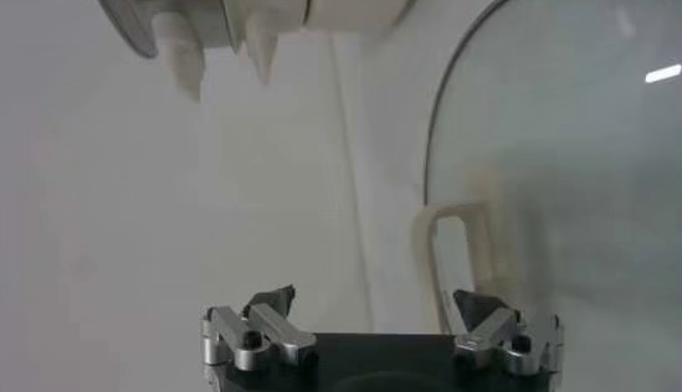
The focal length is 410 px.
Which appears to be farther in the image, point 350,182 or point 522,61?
point 350,182

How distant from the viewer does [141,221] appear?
606 millimetres

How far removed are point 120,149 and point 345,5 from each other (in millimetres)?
436

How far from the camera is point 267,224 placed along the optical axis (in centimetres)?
63.3

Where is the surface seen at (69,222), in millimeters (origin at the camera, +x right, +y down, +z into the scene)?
(-384, 38, 592)

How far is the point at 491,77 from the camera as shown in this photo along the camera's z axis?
243 millimetres

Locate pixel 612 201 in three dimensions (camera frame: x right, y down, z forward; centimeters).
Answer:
(11.9, 0.2, 17.2)

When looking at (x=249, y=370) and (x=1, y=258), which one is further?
(x=1, y=258)

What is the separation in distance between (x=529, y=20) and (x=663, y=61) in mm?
77

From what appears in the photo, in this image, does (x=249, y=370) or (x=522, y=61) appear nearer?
(x=249, y=370)

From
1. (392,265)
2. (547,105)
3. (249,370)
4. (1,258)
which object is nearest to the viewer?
(249,370)

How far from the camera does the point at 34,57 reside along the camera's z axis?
1.893 feet

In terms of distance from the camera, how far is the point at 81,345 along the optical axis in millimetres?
601

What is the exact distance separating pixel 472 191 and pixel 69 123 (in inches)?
22.44

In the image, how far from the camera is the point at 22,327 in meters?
0.590

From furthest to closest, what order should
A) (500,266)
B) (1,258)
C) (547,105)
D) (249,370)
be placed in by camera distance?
(1,258), (500,266), (547,105), (249,370)

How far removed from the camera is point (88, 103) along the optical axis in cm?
58.9

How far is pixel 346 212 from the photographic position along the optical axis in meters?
0.652

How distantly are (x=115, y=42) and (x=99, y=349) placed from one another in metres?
0.441

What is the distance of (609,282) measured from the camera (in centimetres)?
18.1

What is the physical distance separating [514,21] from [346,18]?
154 millimetres

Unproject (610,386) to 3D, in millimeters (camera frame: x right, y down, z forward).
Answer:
(132, 93, 192)

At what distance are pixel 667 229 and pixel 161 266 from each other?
61.1 centimetres
